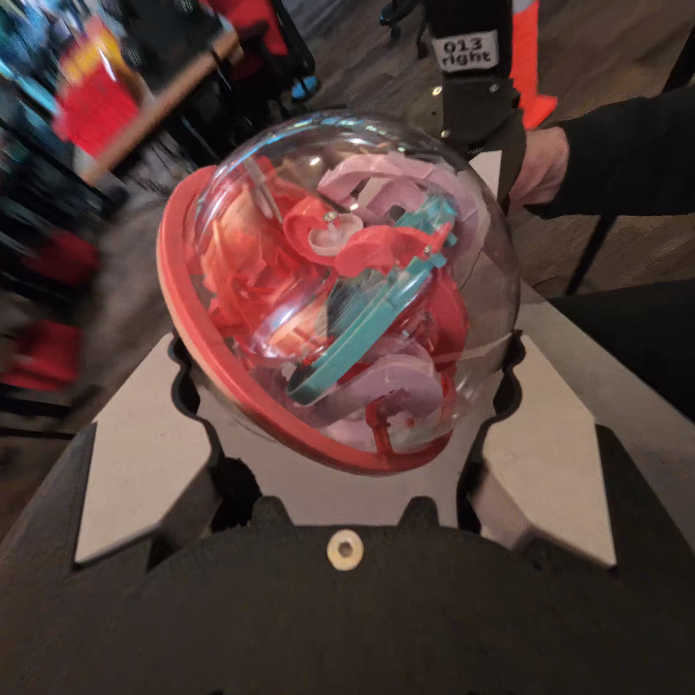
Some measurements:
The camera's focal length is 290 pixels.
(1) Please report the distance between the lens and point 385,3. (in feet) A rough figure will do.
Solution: 7
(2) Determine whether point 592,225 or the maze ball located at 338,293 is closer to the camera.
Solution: maze ball located at 338,293
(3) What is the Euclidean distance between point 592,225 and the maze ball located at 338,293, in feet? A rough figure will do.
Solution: 4
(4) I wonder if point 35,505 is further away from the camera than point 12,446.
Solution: No.
